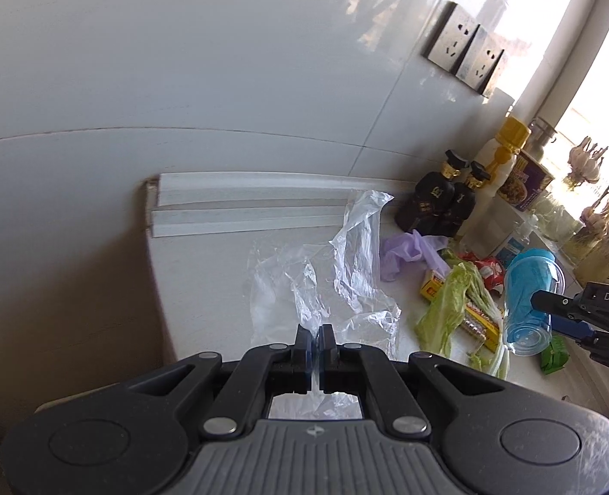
What's the front-to-back distance from the spot at pixel (x=279, y=359) to the spot at pixel (x=403, y=214), relative to the camera?
a: 71.9 cm b: 39.5 cm
Answer:
b
Estimate how far the spot at pixel (x=270, y=184) lies from the spot at pixel (x=256, y=203) in the physical scene.
a: 8.5 cm b: 5.0 cm c: 2.9 cm
Answer:
c
Find the depth of the spot at pixel (x=514, y=251).
a: 47.2 cm b: 26.5 cm
Answer:
a
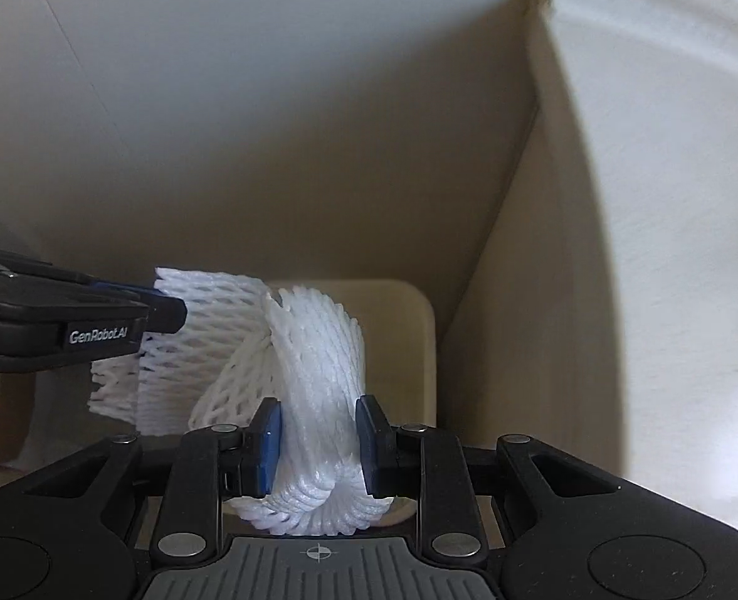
Estimate how far the spot at pixel (x=306, y=96) lies from the spot at pixel (x=475, y=44) in the physical scene.
a: 33.4 cm b: 19.7 cm c: 11.6 cm d: 6.8 cm
Answer:
c
Find the depth of the spot at pixel (x=114, y=460).
a: 11.4 cm b: 7.3 cm
Answer:
b
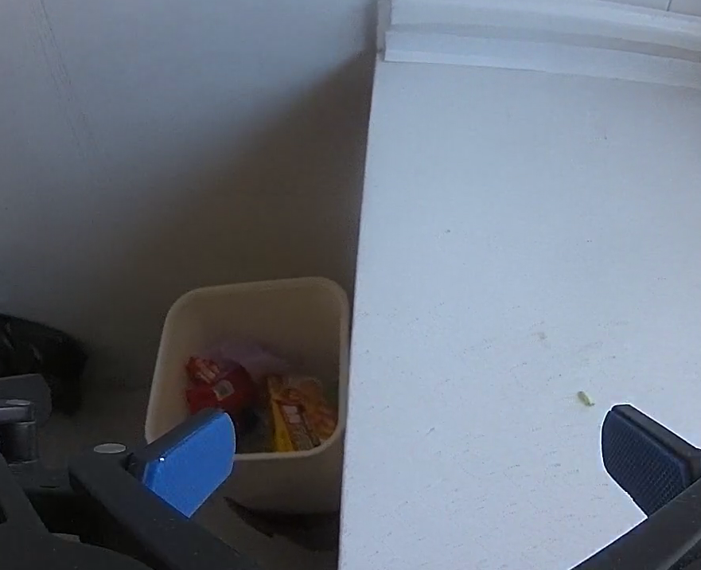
Estimate how far the spot at pixel (x=12, y=328) lies from the spot at pixel (x=249, y=497) in the physical scene.
a: 97.2 cm b: 33.4 cm c: 57.0 cm d: 165.7 cm
Answer:
c
Find the depth of the spot at pixel (x=586, y=173).
a: 243.9 cm b: 133.7 cm c: 73.3 cm d: 40.2 cm
Answer:
d
